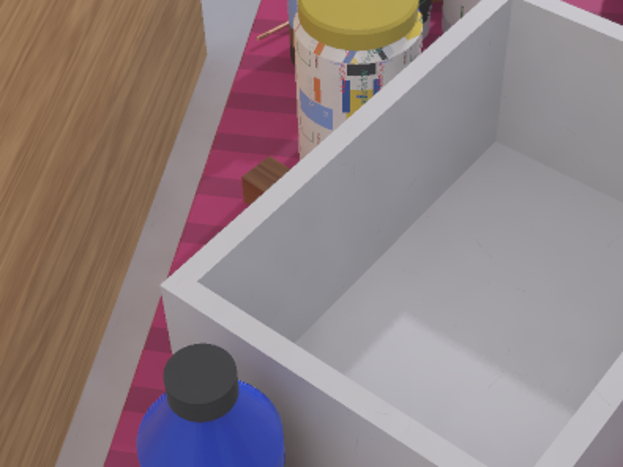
Measure point (70, 404) to the jar @ (350, 41), straight line. A rough figure will do. Answer in a sentence.
=> In the real scene, point (70, 404) and the jar @ (350, 41) are separated by 964 mm, point to point.
If you stretched a string from point (335, 106) straight to point (477, 250), how long would it be? A rough figure will do. Answer in a sentence.
=> The direct distance between point (335, 106) and point (477, 250) works out to 123 mm.
Depth to point (70, 404), please. A rough figure will do. Answer in a sentence.
=> Looking through the camera, point (70, 404) is about 1515 mm away.
Estimate how far from the lens the jar @ (350, 41) is. A rough figure will do. Answer in a sentence.
=> The jar @ (350, 41) appears at a camera distance of 668 mm.
